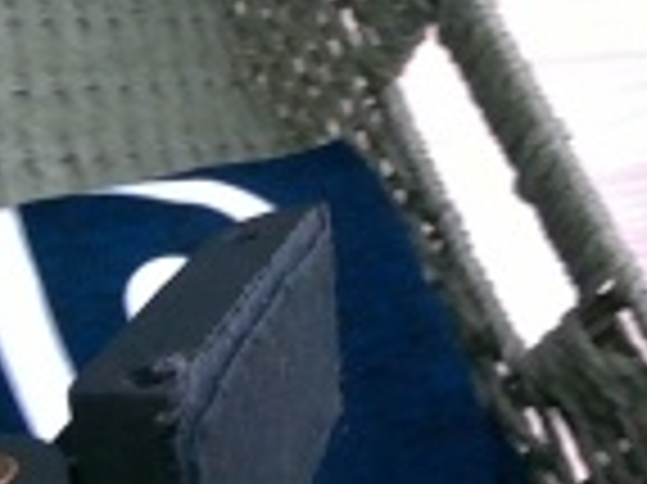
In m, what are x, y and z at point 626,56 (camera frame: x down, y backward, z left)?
(-0.085, -0.430, -0.137)

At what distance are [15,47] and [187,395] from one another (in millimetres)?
269

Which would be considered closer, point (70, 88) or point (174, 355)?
point (174, 355)

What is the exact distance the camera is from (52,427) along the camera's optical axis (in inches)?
8.09

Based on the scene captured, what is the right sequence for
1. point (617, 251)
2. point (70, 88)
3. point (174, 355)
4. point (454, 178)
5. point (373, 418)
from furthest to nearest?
point (454, 178)
point (70, 88)
point (373, 418)
point (617, 251)
point (174, 355)

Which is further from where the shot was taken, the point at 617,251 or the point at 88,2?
the point at 88,2

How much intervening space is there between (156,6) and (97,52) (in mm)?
29

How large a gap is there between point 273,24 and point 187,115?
39mm

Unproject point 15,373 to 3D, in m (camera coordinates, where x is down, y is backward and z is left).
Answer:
(0.025, -0.208, 0.056)

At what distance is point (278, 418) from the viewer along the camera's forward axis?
0.089m

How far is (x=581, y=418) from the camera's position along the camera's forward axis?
8.14 inches

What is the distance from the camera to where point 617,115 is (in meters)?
0.405

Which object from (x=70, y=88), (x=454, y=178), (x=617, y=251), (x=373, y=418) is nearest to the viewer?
(x=617, y=251)

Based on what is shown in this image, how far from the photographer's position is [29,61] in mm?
319

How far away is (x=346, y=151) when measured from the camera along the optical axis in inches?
10.44

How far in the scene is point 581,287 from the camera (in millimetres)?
199

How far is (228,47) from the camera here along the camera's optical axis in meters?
0.346

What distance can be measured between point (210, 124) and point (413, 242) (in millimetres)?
101

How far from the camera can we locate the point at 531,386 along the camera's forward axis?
0.221 m

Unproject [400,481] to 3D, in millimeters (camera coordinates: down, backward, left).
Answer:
(51, -212, -17)

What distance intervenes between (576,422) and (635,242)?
0.176m

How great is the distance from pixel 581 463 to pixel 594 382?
0.080ft

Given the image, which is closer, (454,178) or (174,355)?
(174,355)
